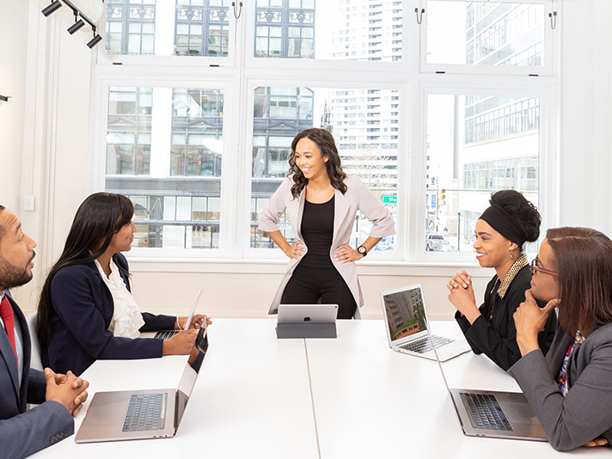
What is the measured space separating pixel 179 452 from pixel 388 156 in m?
3.16

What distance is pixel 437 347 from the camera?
1.97m

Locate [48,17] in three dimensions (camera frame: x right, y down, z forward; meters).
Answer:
(-1.87, -1.54, 3.60)

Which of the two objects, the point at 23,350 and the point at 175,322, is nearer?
the point at 23,350

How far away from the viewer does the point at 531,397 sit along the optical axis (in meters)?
1.25

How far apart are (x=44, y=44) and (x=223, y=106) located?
1338 millimetres

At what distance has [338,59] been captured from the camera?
3.87m

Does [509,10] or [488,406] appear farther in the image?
[509,10]

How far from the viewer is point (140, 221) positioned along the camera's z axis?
12.7 ft

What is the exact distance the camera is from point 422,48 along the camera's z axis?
3.90m

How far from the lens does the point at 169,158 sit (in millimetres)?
3873

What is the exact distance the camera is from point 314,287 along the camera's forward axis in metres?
2.70

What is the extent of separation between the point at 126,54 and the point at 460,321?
3.25 meters

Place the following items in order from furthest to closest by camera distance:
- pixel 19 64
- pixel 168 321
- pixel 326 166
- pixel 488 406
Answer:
pixel 19 64 → pixel 326 166 → pixel 168 321 → pixel 488 406

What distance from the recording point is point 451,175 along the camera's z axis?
3959 mm

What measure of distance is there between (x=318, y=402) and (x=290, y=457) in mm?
309

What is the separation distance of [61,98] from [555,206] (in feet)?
12.8

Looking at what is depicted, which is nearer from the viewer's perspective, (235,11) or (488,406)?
(488,406)

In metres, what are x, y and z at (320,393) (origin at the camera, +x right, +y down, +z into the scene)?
(0.04, 0.49, 1.48)

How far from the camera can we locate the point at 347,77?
3.85 meters

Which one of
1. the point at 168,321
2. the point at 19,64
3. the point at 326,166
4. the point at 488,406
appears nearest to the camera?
the point at 488,406

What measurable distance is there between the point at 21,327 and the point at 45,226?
8.36ft

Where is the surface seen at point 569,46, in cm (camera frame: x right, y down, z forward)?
(206, -143, 387)
